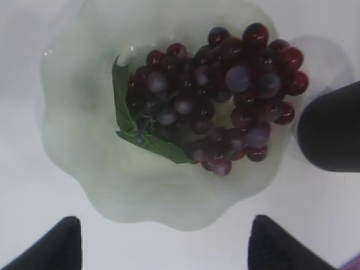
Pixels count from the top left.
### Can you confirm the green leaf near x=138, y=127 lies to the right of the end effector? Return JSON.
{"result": false}

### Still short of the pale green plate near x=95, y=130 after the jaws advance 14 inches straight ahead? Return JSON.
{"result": false}

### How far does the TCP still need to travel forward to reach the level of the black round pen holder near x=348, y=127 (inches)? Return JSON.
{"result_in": 6.2}

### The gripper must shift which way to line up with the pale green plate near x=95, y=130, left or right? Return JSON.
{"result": "left"}

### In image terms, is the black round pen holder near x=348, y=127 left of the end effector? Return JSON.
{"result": false}

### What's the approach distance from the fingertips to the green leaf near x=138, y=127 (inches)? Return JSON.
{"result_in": 7.2}

